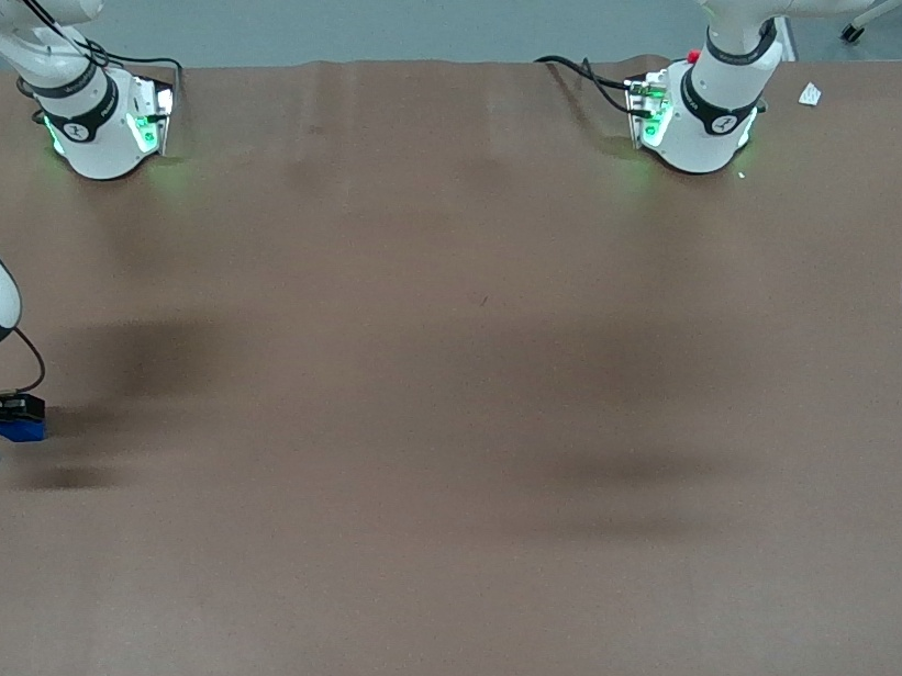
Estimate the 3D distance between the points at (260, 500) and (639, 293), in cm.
69.6
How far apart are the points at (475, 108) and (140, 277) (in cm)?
66.9
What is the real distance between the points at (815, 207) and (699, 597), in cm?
71.3
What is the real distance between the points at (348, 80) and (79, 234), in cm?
56.6
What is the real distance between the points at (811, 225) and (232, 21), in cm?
204.6
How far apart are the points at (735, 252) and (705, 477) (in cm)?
40.0
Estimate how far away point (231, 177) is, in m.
1.296
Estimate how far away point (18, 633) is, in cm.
102.4
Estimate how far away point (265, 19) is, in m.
2.517
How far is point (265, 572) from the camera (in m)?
1.052
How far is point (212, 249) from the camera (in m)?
1.248
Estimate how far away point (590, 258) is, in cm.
122.2
